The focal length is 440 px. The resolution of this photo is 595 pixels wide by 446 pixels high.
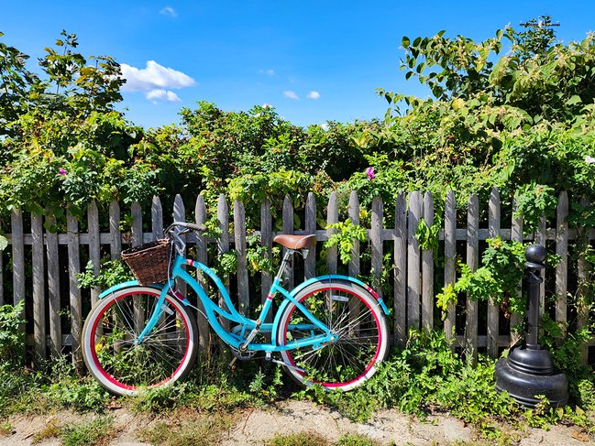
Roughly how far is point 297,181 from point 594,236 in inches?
104

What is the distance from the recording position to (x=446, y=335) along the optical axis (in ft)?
12.8

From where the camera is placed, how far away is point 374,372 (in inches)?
143

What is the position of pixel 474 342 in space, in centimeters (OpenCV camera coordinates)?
(155, 105, 391)

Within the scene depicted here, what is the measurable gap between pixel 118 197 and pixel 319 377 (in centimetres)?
225

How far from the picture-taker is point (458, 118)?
4740 millimetres

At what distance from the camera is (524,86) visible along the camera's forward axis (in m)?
4.93

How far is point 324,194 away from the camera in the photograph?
402 centimetres

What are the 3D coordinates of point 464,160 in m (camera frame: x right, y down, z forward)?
(1.76, -0.66, 4.70)

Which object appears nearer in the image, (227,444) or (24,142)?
(227,444)

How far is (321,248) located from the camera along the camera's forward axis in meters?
3.90

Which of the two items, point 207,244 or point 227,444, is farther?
point 207,244

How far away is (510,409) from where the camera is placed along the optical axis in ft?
10.9

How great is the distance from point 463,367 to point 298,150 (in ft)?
8.95

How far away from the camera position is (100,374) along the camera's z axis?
3.51m

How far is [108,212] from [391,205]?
8.09 ft

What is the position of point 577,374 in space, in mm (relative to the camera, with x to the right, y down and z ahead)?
(2399, 1298, 3819)

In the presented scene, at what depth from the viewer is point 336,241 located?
3680mm

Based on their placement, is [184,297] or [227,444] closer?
[227,444]

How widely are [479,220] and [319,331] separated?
5.64ft

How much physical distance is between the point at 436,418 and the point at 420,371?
1.58ft
